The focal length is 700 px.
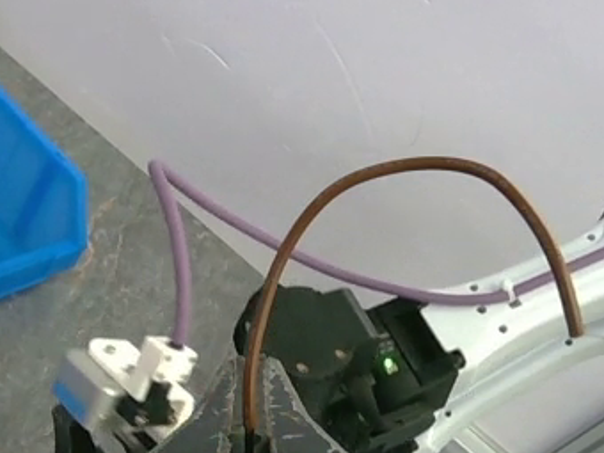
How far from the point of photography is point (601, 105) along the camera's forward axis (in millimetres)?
733

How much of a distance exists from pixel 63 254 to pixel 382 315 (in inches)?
12.88

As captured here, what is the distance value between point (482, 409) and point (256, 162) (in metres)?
0.45

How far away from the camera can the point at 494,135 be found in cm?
77.8

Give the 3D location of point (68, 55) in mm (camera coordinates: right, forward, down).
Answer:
(-312, 931, -226)

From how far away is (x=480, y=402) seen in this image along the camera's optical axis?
21.45 inches

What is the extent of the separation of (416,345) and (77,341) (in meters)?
0.34

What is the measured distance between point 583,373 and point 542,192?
231 millimetres

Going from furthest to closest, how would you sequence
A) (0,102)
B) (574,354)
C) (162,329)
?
(162,329), (0,102), (574,354)

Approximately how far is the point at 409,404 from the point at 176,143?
0.59m

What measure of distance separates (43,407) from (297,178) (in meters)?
0.43

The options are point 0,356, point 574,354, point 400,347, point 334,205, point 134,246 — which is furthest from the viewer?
point 334,205

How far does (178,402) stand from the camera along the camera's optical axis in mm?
327

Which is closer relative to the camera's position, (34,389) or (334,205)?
(34,389)

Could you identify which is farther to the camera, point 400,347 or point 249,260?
point 249,260

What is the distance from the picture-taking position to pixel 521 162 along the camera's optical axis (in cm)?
77.7

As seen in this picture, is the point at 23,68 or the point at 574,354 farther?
the point at 23,68

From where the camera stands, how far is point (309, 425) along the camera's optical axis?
0.10 metres

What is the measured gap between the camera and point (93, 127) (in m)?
0.94

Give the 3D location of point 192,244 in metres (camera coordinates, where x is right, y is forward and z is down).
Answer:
(-0.134, 0.849, 0.023)

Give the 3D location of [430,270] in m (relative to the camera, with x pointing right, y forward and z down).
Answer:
(0.154, 0.851, 0.055)

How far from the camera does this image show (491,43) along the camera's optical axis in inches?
29.53

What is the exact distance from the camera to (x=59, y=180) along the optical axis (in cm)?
63.4
